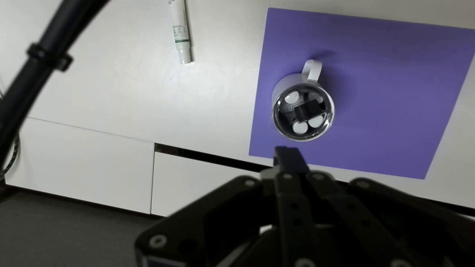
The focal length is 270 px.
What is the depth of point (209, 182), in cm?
55.8
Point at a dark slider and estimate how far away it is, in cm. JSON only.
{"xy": [308, 110], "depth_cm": 38.1}
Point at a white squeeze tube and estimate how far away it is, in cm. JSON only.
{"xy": [181, 32], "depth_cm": 43.5}
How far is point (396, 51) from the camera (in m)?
0.430
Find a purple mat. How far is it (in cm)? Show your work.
Location: (385, 111)
Edge pixels: (352, 169), (372, 19)
Size in pixels = √((372 − 352)² + (169 − 19)²) = 151 px
True size ≈ 26.0 cm
Distance = focal length × true size / size in pixels = 270 × 26.0 / 151 = 46.5 cm
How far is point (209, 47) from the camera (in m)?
0.458
